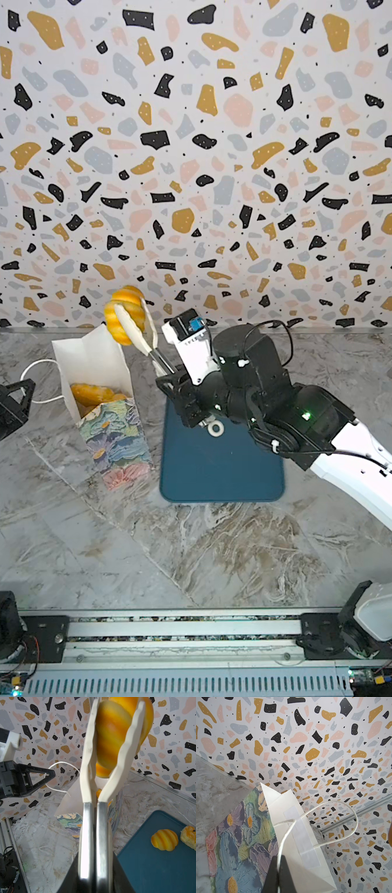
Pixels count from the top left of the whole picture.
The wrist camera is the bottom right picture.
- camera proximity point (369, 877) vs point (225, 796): Point (225, 796).
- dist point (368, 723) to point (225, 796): 63.6 centimetres.
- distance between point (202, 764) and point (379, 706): 70.8 centimetres.
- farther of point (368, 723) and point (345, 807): Point (345, 807).
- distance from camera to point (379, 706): 46.1 centimetres.
